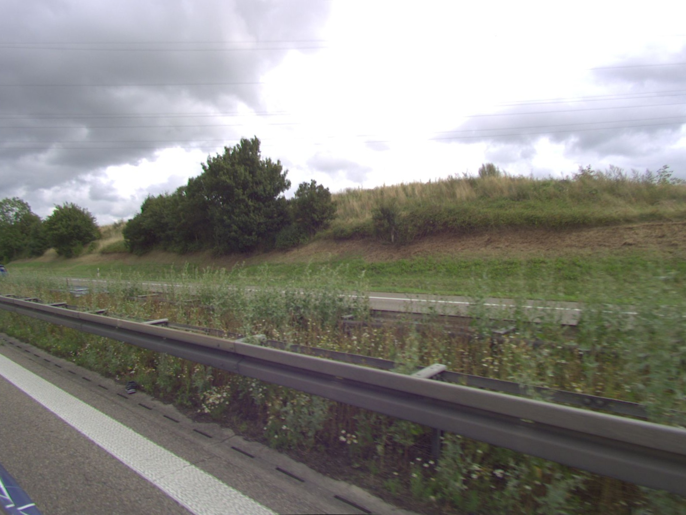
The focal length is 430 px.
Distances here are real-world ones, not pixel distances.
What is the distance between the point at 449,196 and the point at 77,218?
55148 mm

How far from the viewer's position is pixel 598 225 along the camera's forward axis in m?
19.0

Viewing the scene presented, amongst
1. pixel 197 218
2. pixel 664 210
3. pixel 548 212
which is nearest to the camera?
pixel 664 210

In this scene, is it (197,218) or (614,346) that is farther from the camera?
(197,218)

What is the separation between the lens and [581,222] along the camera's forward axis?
19532mm

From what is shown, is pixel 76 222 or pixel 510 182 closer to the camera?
pixel 510 182

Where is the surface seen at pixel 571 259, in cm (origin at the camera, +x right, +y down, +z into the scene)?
(935, 7, 1779)

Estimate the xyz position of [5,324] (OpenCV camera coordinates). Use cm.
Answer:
(-761, 146, 942)

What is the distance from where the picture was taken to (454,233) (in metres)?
23.4

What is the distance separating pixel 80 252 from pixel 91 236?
3.34m

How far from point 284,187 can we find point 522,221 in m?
19.0

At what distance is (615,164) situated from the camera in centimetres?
2280

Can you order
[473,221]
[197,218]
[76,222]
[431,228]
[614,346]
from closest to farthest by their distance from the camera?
[614,346]
[473,221]
[431,228]
[197,218]
[76,222]

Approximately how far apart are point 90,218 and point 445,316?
7005 centimetres

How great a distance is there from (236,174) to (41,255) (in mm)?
62620

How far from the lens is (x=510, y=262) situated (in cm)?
1935

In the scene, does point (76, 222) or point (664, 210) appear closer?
point (664, 210)

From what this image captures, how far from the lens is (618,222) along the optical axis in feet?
61.1

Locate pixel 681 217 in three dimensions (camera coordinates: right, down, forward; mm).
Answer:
(13462, -1529, 17400)

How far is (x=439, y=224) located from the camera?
2397cm

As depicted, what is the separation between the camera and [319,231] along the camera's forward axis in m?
30.6

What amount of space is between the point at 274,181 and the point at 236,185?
2.87 m

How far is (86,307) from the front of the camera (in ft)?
28.8
